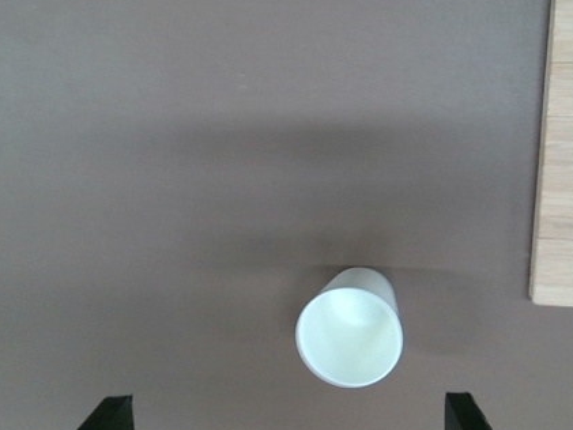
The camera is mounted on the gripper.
Q: Which has more distance from the camera: the spot at 489,287 or the spot at 244,325?
A. the spot at 244,325 B. the spot at 489,287
A: A
Q: Which has more distance from the camera: the spot at 158,183 or the spot at 347,56?
A. the spot at 347,56 B. the spot at 158,183
A: B
Q: Which has more distance from the camera: the spot at 562,359 or the spot at 14,316?
A. the spot at 14,316 B. the spot at 562,359
A: A
Q: The spot at 236,251 — depth?
A. 47.5 cm B. 30.9 cm
A: A
Q: Work out how far the spot at 236,251 is from the spot at 347,56.
A. 9.8 cm B. 19.3 cm
A: B
Q: I'm wondering how far the spot at 158,183 is from the spot at 489,287.
A. 11.0 cm B. 30.0 cm C. 18.2 cm
A: B
